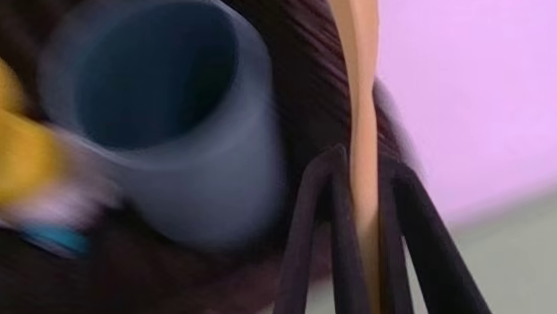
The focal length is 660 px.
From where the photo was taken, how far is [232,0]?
1.077 ft

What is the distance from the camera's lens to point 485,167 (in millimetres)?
327

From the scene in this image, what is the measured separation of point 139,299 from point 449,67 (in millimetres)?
204

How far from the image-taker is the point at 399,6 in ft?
1.244

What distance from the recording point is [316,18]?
266mm

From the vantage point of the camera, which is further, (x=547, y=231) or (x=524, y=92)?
(x=524, y=92)

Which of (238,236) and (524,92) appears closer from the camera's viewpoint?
(238,236)

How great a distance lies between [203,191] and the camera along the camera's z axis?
25.0 centimetres

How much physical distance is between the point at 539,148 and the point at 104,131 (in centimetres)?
21.4

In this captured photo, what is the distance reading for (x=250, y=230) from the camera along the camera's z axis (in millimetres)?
305

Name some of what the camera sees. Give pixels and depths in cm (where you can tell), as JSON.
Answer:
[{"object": "grey-blue cup", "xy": [161, 99], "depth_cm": 27.6}, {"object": "wooden spoon", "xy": [341, 3]}]

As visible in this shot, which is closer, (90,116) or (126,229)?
(90,116)

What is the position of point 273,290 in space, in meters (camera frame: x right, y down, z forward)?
(-0.001, 0.045, 0.218)

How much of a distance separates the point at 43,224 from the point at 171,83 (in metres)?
0.099

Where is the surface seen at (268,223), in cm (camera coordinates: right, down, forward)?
(-0.4, 3.2, 31.2)

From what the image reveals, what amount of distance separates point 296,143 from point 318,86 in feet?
0.158

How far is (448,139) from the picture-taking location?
337 mm

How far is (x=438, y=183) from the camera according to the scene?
0.327m
